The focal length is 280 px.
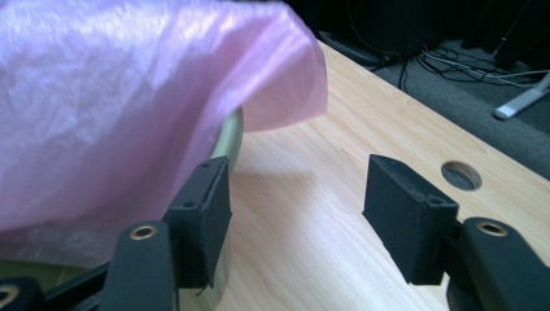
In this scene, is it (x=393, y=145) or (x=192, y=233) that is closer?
(x=192, y=233)

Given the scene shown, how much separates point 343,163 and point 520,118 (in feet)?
5.126

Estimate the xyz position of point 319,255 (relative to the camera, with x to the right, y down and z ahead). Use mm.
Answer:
(48, 104, 294)

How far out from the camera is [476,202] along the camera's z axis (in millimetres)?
338

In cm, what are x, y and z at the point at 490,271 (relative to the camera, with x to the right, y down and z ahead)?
(4.0, 2.1, 5.1)

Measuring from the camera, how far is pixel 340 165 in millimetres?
374

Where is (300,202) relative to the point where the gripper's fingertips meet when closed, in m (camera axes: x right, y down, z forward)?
(0.023, 0.047, 0.224)

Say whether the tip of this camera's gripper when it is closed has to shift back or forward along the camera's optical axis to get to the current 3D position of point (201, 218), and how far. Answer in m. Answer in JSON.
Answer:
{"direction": "back", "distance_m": 0.043}

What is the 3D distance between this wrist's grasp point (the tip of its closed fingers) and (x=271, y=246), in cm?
20.8

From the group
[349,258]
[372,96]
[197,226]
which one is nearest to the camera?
[197,226]

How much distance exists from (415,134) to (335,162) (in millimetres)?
139

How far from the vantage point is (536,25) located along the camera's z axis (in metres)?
1.527

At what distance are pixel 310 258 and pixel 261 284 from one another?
0.057 m

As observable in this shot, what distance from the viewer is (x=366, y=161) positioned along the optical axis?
1.245 feet

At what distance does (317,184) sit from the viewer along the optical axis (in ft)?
1.158

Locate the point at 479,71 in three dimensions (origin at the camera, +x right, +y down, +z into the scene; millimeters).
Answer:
(1230, -507, 1671)

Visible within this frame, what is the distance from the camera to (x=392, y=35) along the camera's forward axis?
5.045 ft

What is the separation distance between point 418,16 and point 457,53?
1.861 feet

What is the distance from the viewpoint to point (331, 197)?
13.42 inches

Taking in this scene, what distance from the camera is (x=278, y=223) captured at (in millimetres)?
318

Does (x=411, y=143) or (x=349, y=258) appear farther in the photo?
(x=411, y=143)

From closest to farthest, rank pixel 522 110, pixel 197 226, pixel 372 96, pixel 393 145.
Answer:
pixel 197 226, pixel 393 145, pixel 372 96, pixel 522 110

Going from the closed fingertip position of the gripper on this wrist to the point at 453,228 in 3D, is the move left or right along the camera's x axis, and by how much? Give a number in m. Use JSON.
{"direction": "right", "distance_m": 0.036}

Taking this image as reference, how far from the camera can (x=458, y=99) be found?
1509mm

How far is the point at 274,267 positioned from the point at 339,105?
0.279 meters

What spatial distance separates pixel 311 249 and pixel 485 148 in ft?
0.987

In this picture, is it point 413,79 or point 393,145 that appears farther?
point 413,79
